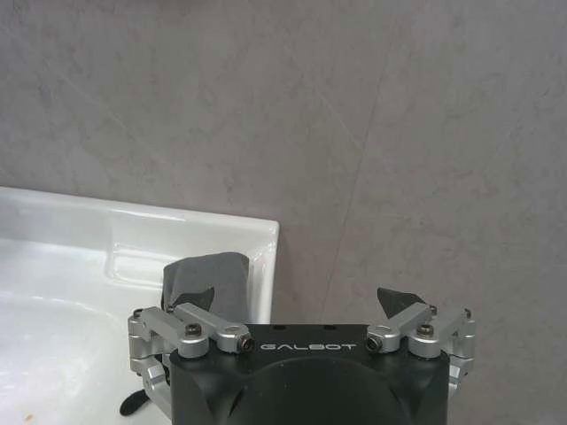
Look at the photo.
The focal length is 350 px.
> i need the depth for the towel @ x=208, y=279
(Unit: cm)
38.2 cm
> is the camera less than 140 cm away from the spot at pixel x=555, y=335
yes
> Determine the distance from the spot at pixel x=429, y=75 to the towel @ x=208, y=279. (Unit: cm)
32.9 cm
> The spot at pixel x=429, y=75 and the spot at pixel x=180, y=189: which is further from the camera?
the spot at pixel x=180, y=189
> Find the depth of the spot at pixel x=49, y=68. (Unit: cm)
38.6 cm
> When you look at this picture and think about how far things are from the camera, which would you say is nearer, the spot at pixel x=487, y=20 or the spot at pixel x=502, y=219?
the spot at pixel x=487, y=20
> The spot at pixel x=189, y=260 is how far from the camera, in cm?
41.4 cm
